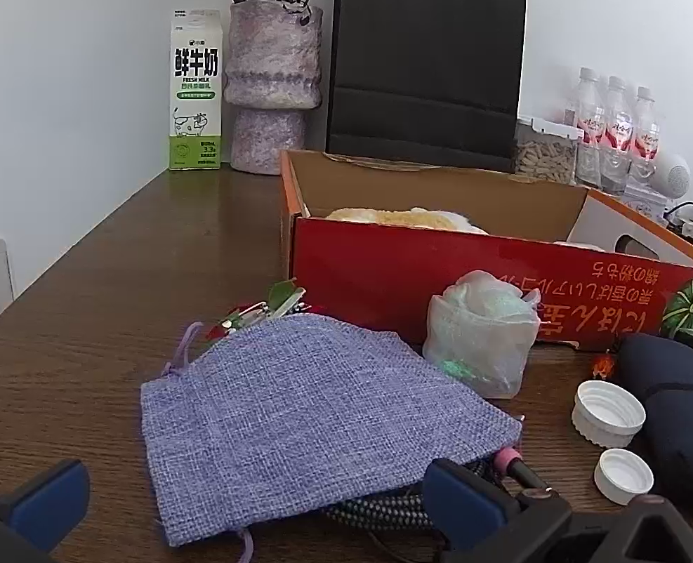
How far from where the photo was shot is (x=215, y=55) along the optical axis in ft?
2.16

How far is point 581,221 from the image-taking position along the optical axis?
20.84 inches

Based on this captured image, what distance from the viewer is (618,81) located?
0.75 metres

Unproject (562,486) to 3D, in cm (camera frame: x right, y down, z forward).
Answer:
(10.0, 8.7, 20.8)

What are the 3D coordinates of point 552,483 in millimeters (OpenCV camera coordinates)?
(95, 86, 210)

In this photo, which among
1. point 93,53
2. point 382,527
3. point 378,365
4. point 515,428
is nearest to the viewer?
point 382,527

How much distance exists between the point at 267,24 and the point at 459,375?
551mm

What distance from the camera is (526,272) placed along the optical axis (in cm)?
29.3

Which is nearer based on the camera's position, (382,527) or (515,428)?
(382,527)

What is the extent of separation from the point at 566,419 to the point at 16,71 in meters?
0.92

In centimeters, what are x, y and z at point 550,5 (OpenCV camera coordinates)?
(34.9, -45.0, 72.8)

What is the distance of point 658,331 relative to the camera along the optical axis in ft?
1.08

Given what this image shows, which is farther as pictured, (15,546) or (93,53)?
(93,53)

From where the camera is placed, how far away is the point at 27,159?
0.77 meters

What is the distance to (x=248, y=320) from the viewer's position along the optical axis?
23.9 centimetres

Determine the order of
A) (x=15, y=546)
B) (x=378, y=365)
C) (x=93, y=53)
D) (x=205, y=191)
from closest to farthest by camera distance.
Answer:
1. (x=15, y=546)
2. (x=378, y=365)
3. (x=205, y=191)
4. (x=93, y=53)

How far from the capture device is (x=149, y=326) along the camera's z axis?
0.970 feet

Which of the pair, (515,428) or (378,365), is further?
(378,365)

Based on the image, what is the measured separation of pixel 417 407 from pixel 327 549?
6.8 centimetres

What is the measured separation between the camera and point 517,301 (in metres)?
0.24

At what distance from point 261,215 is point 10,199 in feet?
1.91

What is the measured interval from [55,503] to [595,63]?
931 millimetres

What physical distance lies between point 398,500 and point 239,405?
0.237 feet
